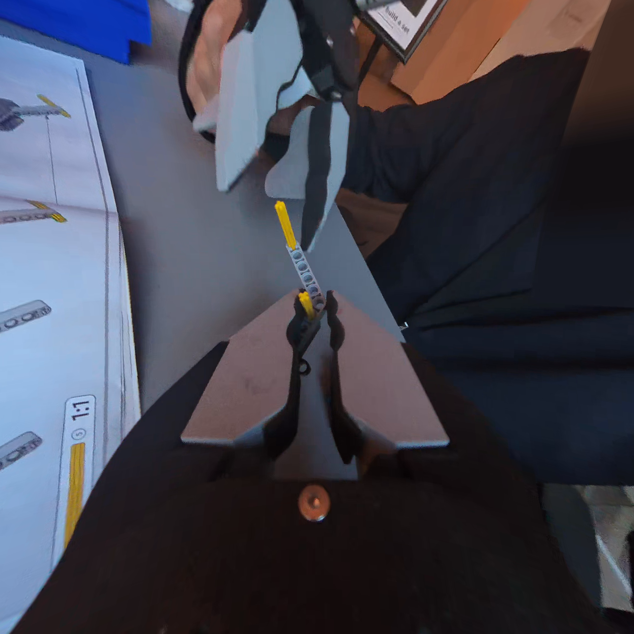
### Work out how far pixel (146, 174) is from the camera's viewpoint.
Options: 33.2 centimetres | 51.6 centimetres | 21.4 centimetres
21.4 centimetres

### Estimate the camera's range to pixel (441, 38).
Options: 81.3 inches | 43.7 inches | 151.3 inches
151.3 inches

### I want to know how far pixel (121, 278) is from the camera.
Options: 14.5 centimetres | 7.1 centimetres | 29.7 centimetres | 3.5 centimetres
14.5 centimetres

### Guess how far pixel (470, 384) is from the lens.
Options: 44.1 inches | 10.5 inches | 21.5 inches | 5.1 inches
10.5 inches

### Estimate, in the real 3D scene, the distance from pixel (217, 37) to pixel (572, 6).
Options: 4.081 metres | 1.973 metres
4.081 metres

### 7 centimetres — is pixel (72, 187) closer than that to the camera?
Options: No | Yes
No

